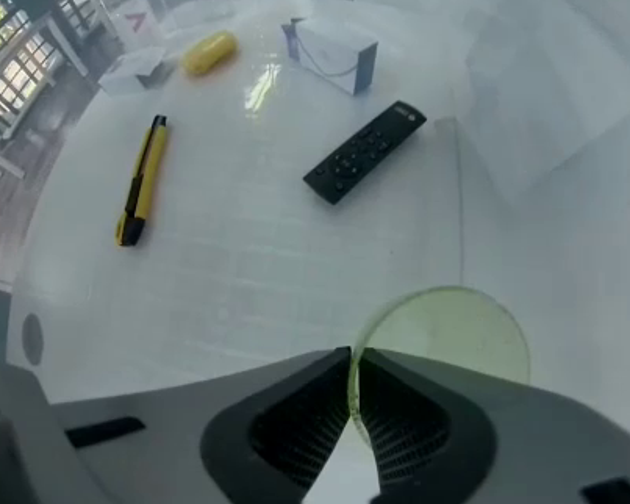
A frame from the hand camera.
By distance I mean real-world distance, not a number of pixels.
dist the point at column 293, row 229 to the point at column 235, row 235: 0.055 m
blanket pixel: Not in the image
small white box position in the image: column 333, row 54
pixel of the black remote: column 363, row 154
